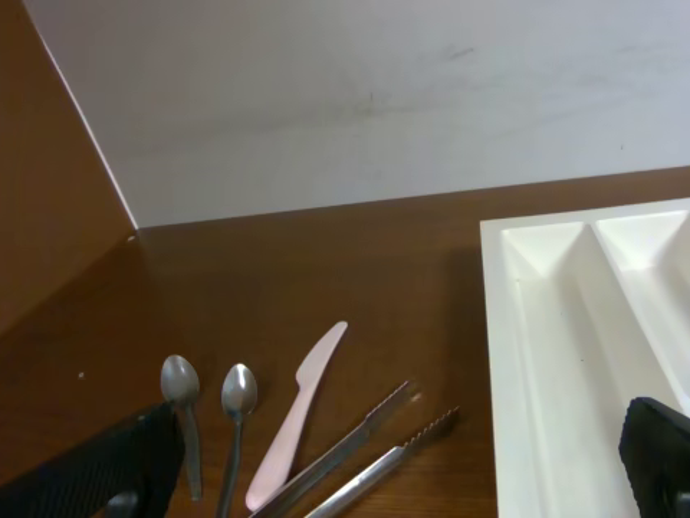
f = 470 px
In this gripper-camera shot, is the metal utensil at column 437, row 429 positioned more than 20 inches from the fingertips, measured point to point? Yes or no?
No.
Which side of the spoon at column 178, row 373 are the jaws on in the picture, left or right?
right
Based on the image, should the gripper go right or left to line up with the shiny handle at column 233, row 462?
left
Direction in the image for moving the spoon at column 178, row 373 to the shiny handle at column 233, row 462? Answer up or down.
down
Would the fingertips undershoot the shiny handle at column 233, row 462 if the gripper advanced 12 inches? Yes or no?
No.
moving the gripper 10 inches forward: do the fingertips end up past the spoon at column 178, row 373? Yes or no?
Yes.
